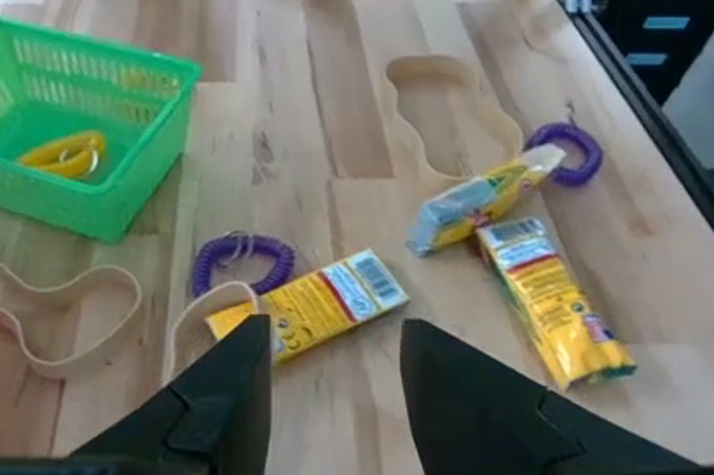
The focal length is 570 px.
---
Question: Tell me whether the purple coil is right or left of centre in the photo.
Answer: left

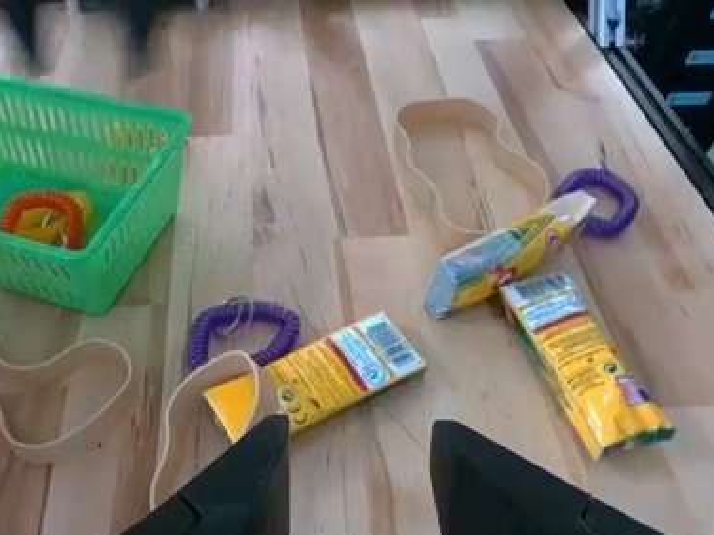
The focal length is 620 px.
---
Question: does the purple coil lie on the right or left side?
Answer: left

